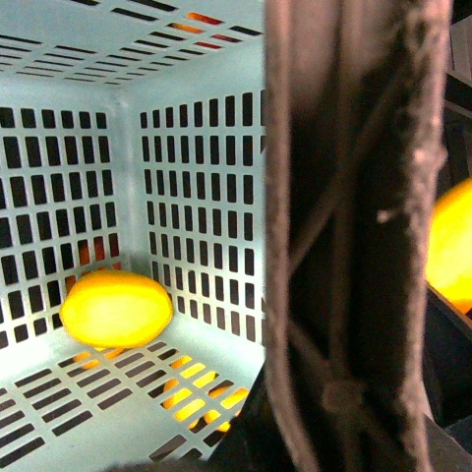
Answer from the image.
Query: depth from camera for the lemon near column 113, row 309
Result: 297 millimeters.
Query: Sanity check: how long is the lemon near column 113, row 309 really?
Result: 83 millimeters.
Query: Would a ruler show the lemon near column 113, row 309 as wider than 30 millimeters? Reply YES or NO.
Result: YES.
